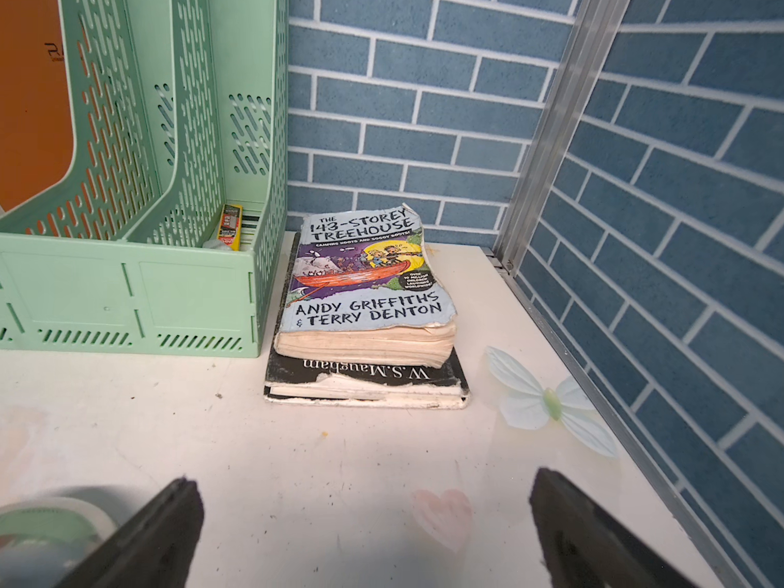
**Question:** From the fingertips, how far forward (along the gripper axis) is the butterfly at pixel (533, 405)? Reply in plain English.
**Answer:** 6.0in ahead.

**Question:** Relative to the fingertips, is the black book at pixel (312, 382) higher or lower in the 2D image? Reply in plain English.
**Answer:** In the 2D image, the black book at pixel (312, 382) appears higher than the fingertips.

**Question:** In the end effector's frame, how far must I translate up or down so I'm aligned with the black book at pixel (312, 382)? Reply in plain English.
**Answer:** Move the gripper 3.1in down.

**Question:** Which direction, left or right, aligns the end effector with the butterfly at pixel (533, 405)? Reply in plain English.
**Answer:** For the butterfly at pixel (533, 405), it's right.

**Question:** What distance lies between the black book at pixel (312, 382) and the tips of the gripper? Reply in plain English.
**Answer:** It's 6.1in.

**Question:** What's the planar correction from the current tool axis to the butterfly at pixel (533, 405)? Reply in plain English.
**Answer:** Go 5.5in right and 4.6in down.

